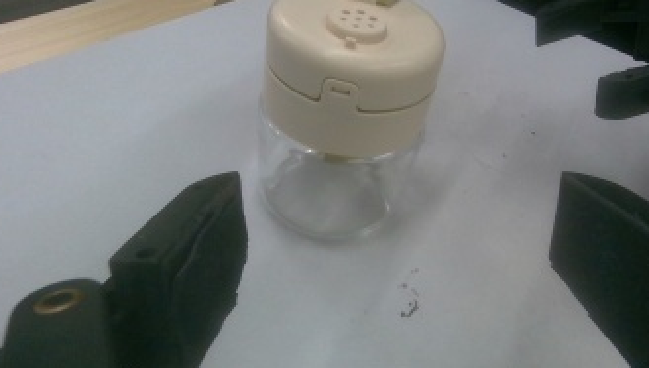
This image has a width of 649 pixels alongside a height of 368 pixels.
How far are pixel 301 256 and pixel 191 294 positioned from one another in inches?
6.40

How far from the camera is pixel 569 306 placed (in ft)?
0.754

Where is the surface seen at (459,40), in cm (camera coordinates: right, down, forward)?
(13.9, -14.8, 42.6)

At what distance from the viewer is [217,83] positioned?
325mm

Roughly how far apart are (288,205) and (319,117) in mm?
69

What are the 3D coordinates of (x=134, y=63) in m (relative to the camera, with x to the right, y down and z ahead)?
(-0.142, -0.091, 0.329)

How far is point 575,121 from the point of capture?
35.4cm

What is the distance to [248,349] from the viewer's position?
197 mm

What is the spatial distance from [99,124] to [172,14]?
19.9cm

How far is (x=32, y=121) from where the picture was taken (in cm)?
27.5

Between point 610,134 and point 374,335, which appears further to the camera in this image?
point 610,134

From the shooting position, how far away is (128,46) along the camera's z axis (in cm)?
34.4

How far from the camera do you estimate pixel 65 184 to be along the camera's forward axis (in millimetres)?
246

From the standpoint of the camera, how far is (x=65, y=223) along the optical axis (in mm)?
230

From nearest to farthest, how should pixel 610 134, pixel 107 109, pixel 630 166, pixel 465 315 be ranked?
1. pixel 465 315
2. pixel 107 109
3. pixel 630 166
4. pixel 610 134

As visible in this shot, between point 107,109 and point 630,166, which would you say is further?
point 630,166

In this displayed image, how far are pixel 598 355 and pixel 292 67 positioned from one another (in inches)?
8.26

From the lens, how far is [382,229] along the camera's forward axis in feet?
0.824

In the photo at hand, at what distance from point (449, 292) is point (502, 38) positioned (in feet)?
1.086

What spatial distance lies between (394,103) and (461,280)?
0.118 metres

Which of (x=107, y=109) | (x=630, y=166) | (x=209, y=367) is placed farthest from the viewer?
(x=630, y=166)

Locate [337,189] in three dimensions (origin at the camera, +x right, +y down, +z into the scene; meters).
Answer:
(0.007, 0.003, 0.207)

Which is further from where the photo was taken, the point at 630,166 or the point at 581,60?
the point at 581,60
